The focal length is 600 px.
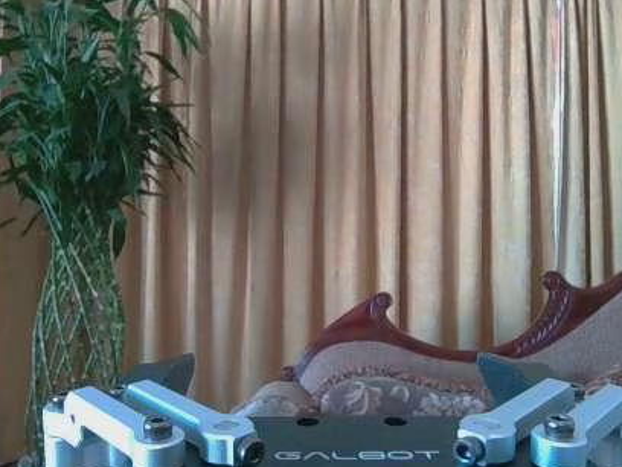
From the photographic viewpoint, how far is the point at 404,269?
2.566 metres

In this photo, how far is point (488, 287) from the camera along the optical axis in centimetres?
252.7

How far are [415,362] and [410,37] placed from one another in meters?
1.417

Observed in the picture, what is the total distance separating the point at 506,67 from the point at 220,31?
1264mm

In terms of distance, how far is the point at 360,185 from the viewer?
2592mm

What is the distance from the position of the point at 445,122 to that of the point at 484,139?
0.174m

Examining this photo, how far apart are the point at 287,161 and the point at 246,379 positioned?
980 millimetres

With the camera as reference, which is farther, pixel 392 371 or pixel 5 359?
pixel 5 359

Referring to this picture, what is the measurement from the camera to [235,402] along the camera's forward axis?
253.8cm

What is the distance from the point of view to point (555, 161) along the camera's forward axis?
247.4 cm

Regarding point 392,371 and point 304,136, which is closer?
point 392,371

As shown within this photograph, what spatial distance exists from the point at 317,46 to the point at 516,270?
128.1 centimetres

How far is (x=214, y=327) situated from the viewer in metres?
2.665

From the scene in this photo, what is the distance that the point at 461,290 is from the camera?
2.523 metres

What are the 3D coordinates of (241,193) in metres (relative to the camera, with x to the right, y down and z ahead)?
(-0.308, -0.180, 2.665)

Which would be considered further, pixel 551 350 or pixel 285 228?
pixel 285 228

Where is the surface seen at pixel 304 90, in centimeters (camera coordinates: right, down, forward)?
(-3.1, -62.8, 264.0)

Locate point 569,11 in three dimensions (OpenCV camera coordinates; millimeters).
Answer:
(1080, -929, 2495)

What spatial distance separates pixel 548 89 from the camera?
2.491 meters

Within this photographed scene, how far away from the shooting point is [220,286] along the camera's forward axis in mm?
2671

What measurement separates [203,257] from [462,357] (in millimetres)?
1229
